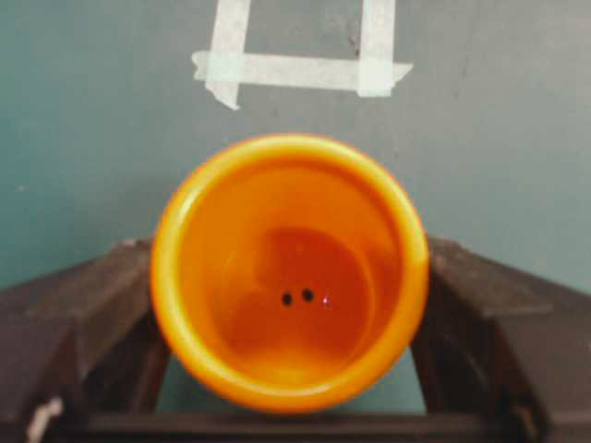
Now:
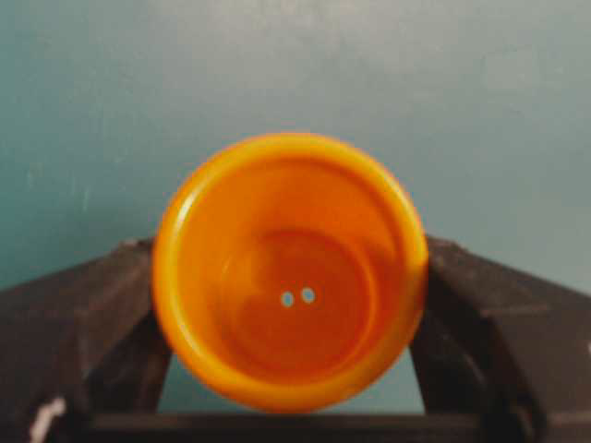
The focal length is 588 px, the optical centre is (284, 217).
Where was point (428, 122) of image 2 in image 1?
out of view
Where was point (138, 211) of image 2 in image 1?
out of view
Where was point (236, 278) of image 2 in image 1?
moved
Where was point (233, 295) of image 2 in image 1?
moved
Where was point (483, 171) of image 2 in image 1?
out of view
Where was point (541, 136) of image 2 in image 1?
out of view
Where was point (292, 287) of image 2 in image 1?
moved
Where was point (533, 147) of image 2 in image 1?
out of view
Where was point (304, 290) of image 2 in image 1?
moved
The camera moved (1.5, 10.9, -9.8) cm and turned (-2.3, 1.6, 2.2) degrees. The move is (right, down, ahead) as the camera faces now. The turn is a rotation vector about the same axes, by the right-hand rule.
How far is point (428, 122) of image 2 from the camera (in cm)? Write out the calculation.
Same point in image 1: out of view, so can't triangulate
Estimated depth ≈ 23.3 cm
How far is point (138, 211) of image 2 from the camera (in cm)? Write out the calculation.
Same point in image 1: out of view, so can't triangulate
Estimated depth ≈ 22.0 cm
